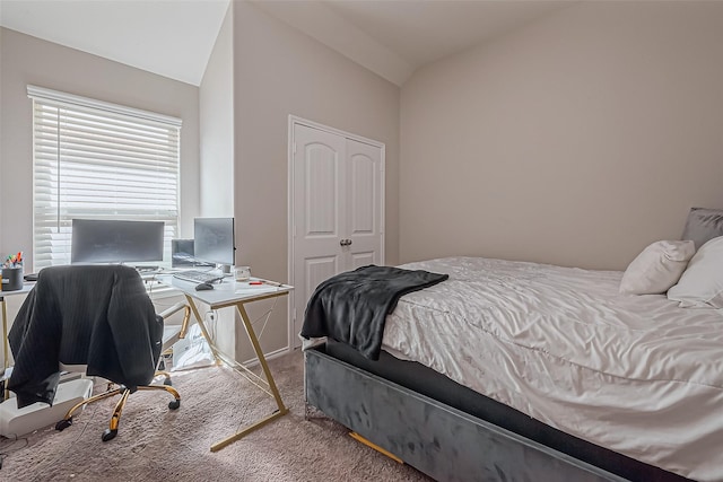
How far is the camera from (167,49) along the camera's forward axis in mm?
2664

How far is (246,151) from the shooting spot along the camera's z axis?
2500 millimetres

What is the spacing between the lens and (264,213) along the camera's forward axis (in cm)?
262

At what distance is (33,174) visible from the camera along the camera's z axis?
7.61ft

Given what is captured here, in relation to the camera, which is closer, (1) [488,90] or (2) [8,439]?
(2) [8,439]

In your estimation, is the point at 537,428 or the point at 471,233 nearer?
the point at 537,428

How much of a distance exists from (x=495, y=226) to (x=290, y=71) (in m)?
2.43

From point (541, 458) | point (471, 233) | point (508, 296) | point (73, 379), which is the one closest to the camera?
point (541, 458)

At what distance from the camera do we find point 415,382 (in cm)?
140

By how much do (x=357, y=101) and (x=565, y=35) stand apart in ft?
6.38

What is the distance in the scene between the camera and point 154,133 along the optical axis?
9.46 feet

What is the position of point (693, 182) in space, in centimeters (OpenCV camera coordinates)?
(232, -41, 219)

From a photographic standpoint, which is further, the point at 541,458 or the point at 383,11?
the point at 383,11

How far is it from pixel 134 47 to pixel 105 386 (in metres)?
2.64

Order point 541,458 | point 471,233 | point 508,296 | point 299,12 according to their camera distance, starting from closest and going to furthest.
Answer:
point 541,458
point 508,296
point 299,12
point 471,233

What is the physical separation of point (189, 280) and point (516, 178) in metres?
2.92

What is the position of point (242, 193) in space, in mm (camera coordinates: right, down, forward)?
(-944, -376, 2479)

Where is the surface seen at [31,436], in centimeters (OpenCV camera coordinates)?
(-177, 105, 168)

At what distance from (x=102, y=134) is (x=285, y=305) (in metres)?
2.10

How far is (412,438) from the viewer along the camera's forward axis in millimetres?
1338

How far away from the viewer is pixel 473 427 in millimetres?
1162

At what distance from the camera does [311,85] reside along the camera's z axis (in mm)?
2947

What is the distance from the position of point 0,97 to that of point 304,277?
249cm
